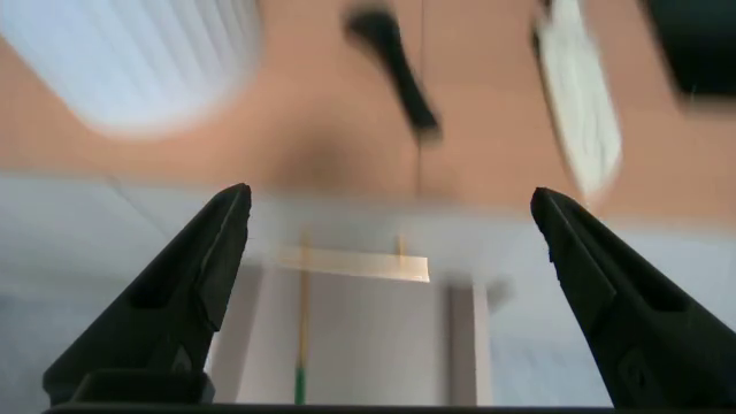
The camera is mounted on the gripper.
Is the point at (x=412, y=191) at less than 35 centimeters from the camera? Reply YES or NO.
YES

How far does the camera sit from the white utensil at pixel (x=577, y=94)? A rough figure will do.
30 centimeters

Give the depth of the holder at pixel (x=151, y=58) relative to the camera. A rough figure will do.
22 centimeters

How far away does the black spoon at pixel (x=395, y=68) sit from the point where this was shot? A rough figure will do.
29 centimeters

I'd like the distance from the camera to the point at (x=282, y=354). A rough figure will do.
61 centimeters

